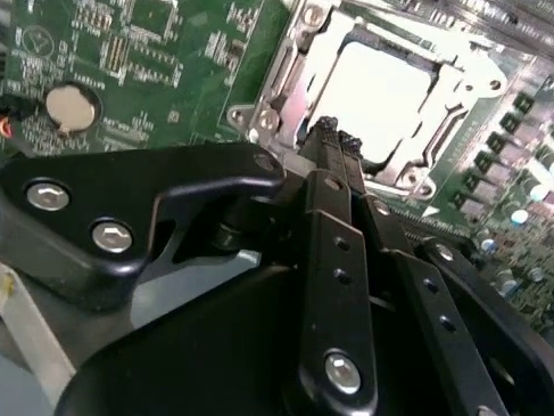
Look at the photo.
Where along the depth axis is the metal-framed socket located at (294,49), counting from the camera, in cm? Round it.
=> 17 cm
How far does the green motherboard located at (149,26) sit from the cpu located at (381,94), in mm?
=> 96 mm
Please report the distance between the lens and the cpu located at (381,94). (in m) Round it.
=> 0.18 m
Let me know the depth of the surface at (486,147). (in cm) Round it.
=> 20 cm
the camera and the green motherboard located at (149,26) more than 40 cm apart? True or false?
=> false
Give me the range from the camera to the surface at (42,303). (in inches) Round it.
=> 3 in
